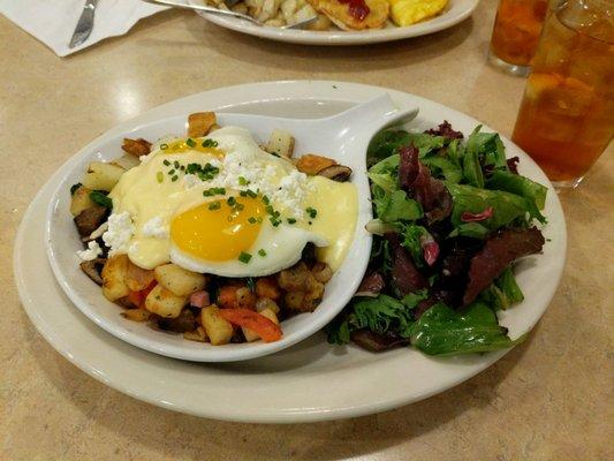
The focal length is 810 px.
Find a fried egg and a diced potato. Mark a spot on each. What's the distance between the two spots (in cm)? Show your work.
Fried egg: at (228, 210), depth ≈ 44.5 cm
Diced potato: at (179, 279), depth ≈ 43.3 cm
Difference across the image ≈ 4.5 cm
Depth difference = 44.5 − 43.3 = 1.2 cm
Distance = √(difference across the image² + depth difference²) = √(4.5² + 1.2²) = 4.7 cm
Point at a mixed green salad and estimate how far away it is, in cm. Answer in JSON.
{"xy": [442, 242], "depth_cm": 44.8}
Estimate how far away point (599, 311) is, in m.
0.48
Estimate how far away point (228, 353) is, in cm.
41.7
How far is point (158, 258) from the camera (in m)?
0.44
